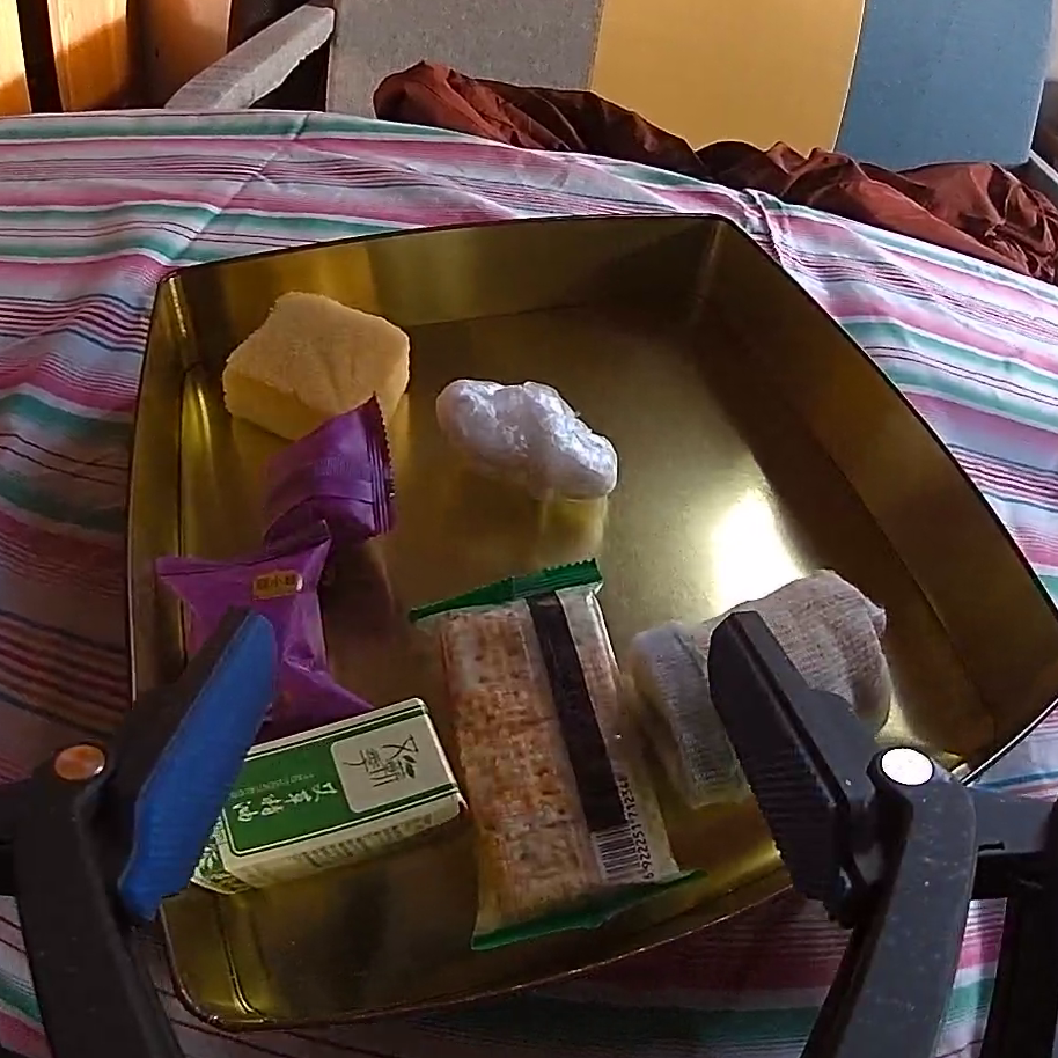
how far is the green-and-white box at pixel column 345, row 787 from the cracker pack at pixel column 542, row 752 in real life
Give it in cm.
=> 5.2 centimeters
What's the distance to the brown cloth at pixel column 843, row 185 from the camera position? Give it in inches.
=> 19.6 inches
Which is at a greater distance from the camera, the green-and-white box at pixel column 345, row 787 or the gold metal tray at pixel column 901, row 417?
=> the gold metal tray
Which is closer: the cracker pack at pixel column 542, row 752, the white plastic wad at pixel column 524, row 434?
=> the cracker pack
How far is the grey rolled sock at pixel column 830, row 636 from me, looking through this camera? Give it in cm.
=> 17.6 centimeters
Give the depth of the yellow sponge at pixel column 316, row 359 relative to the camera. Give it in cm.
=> 26.8 centimeters
